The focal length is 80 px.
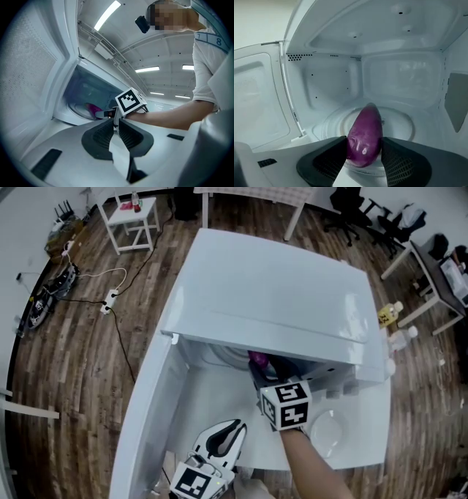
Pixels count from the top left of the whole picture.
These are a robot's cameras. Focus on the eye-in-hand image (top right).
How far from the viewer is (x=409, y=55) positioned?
0.201 meters

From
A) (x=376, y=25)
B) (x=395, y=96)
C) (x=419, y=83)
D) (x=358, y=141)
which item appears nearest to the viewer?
(x=358, y=141)

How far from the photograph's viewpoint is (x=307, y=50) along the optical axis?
0.169 metres

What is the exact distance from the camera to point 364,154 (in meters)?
0.081

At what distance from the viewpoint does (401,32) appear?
0.136 meters

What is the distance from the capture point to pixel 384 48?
21.9cm

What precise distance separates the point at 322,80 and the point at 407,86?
10.14 inches

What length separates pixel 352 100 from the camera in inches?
12.95

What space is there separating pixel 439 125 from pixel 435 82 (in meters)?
0.119

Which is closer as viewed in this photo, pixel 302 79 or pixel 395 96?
pixel 302 79

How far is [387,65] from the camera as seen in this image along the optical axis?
261 mm

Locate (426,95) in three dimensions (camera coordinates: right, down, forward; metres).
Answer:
(0.216, 0.004, 0.185)

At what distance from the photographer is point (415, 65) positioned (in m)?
0.197

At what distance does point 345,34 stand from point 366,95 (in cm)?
24.7

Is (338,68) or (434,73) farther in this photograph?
(338,68)

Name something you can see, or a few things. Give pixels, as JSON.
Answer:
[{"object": "round glass plate", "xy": [403, 126]}]

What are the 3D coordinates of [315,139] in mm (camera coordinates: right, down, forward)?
(-74, 94, 158)

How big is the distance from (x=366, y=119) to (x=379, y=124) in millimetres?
20
